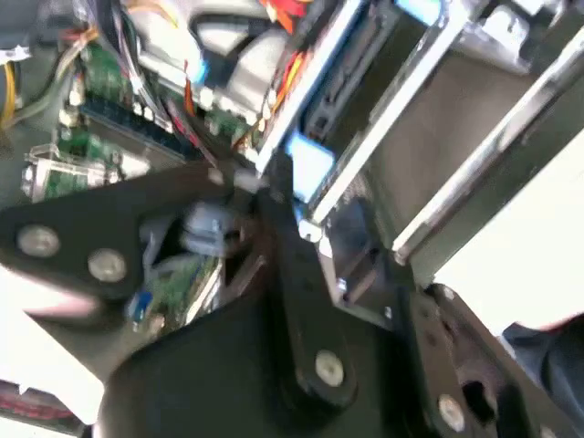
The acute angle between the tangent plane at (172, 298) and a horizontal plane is 2 deg.
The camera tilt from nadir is 32 deg.
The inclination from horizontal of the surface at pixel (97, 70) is 4 deg.
